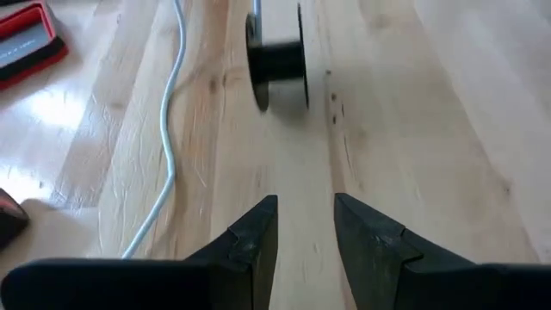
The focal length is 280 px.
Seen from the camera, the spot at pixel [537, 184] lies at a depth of 16 cm.
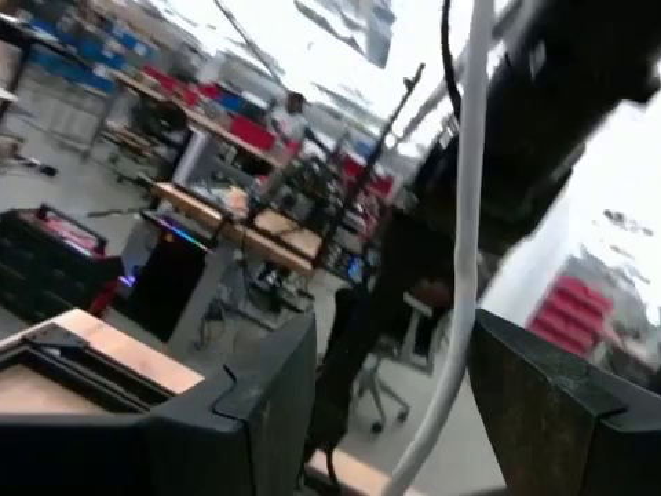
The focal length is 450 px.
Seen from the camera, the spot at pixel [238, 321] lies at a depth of 311 cm.
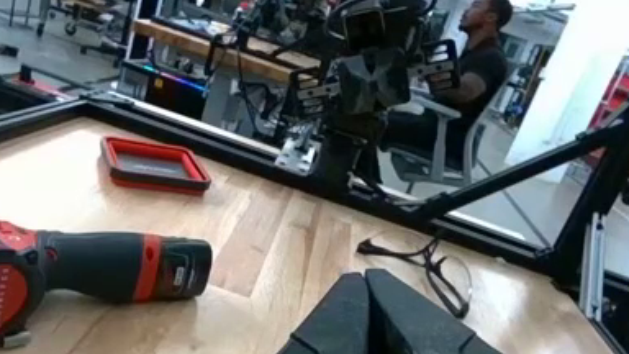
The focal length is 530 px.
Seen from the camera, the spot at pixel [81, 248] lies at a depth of 37 cm.
